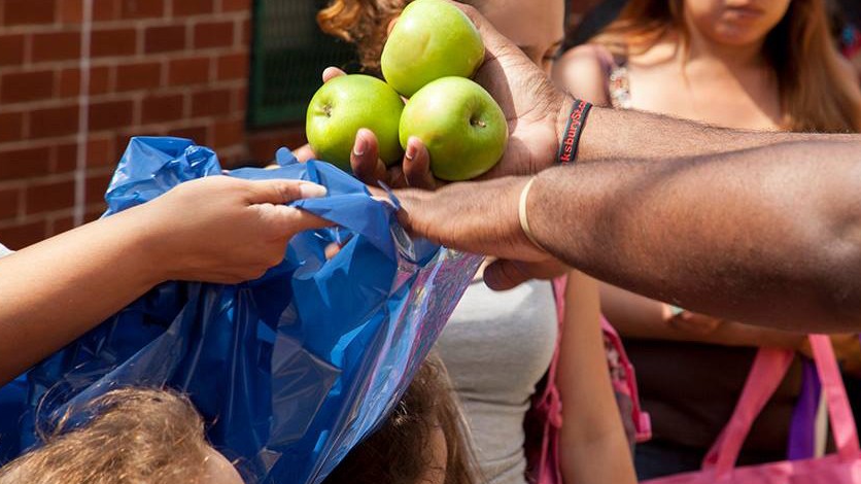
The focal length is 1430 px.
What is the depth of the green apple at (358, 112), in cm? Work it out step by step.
Edges: (305, 122), (400, 122)
True size ≈ 14.1 cm
Size in pixels = 400 − 305 = 95 px
Distance = focal length × true size ÷ size in pixels = 1430 × 14.1 ÷ 95 = 212.2 cm
